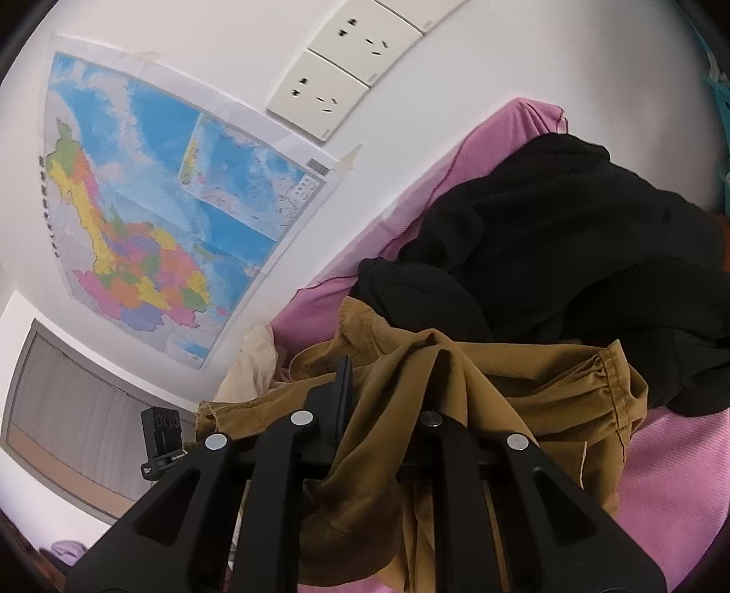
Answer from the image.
(1) Please tell me the depth of the point at (x=192, y=125) as seen from the camera. In cm, please. Tell me briefly.
Solution: Roughly 26.3cm.
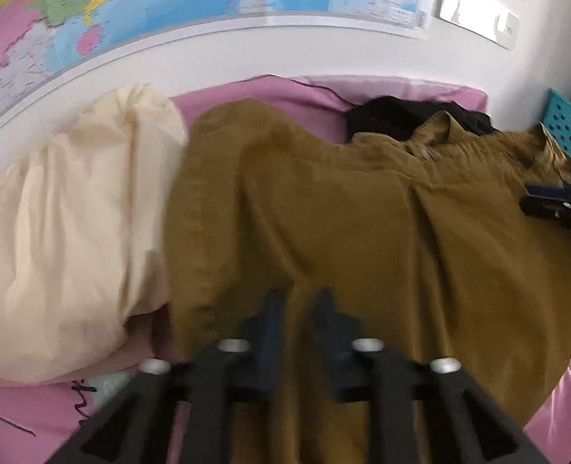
(2) Please tell me the depth of the point at (x=212, y=354) as seen from the camera. In cm, please. Tell me briefly.
Solution: Roughly 7.2cm.
